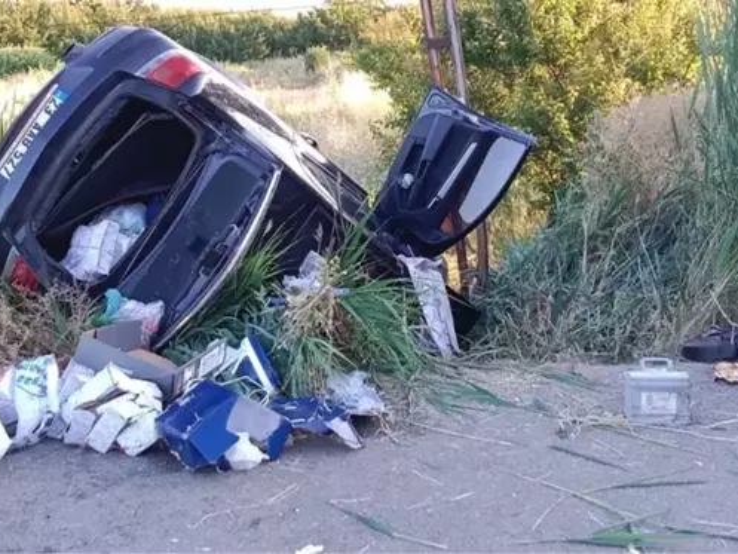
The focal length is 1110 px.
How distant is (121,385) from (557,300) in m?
2.94

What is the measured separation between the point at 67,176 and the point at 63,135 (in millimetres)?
211

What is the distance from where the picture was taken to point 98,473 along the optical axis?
413 cm

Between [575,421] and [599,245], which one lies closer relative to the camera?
[575,421]

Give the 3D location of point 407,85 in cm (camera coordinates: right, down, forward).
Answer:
(39, -194, 1122)

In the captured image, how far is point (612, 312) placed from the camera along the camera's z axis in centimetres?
623

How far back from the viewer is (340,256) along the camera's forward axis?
5511 millimetres

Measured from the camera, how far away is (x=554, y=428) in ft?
14.8

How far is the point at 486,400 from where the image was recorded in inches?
190

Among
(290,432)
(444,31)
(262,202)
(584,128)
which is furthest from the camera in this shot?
(584,128)

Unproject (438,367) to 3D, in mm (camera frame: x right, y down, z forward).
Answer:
(333, 432, 5277)

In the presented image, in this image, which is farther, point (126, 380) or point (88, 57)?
point (88, 57)

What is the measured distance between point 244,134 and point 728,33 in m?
2.76

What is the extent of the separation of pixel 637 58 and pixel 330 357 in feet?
21.9

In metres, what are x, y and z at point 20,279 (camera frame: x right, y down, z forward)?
(-1.71, 0.01, 5.47)

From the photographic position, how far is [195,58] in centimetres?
581

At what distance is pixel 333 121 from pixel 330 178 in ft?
29.1

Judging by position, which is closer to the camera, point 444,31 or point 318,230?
point 318,230

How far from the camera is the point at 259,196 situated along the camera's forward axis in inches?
203

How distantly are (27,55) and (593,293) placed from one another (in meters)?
19.5

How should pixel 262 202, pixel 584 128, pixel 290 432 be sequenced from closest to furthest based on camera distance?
pixel 290 432 < pixel 262 202 < pixel 584 128

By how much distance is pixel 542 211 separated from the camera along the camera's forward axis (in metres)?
9.50

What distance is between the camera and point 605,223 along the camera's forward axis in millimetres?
6852
